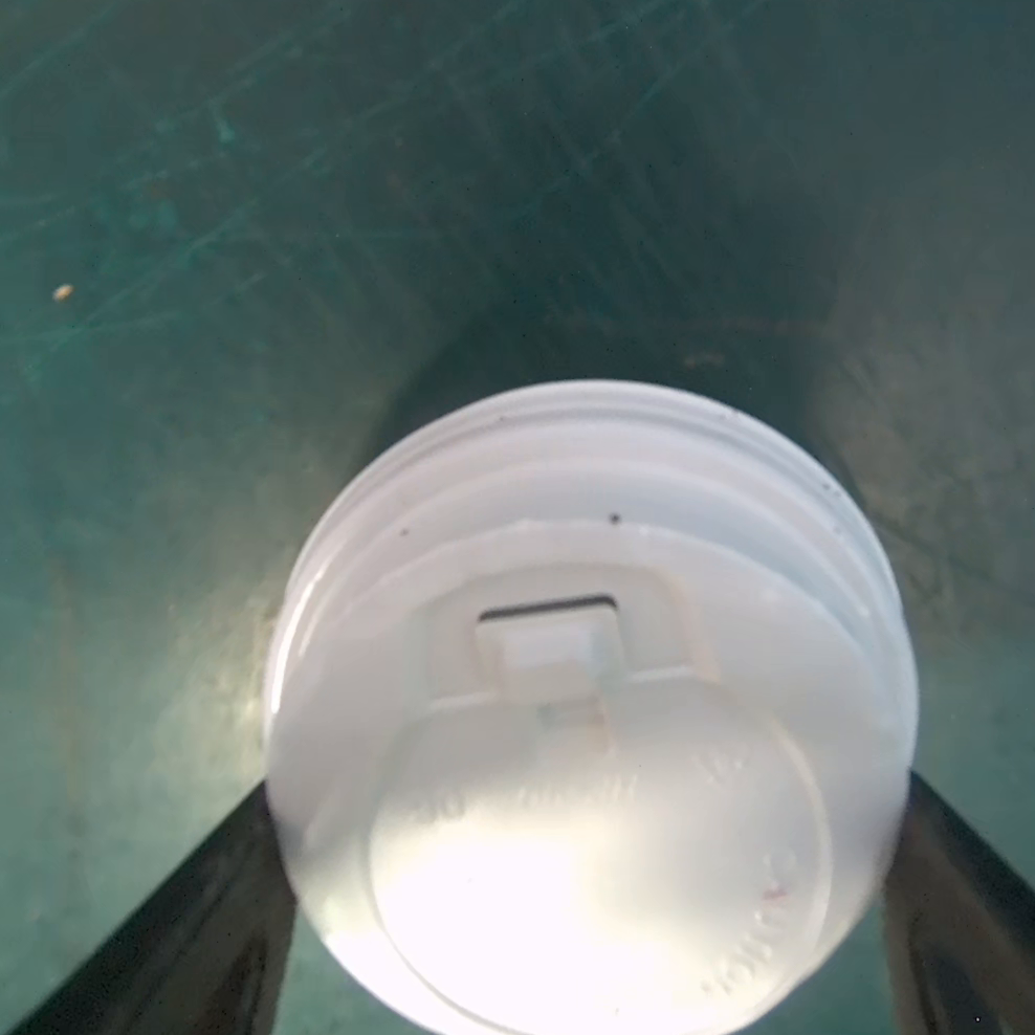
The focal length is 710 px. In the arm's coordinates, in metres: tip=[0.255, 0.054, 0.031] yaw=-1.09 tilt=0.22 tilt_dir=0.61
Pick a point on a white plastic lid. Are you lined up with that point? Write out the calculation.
White plastic lid: at (594, 687)
Where the gripper would land: (570, 843)
Error right in the picture ≈ 0.003 m
Error up in the picture ≈ 0.025 m
Picture right, in the arm's axes = (cos(yaw), sin(yaw)) = (cos(-1.09), sin(-1.09)) = (0.462, -0.887)
Picture up, in the arm's axes = (-sin(yaw), cos(yaw)) = (0.887, 0.462)
Move = error right * picture right + error up * picture up = 0.003 * (0.462, -0.887) + 0.025 * (0.887, 0.462) = (0.024, 0.009) m
New position = tip + move = (0.255, 0.054) + (0.024, 0.009) = (0.279, 0.063) m
Length of the move = sqrt(0.024^2 + 0.009^2) = 0.026 m
Lined up (within 0.02 m)? 0.026 >= 0.02, so no
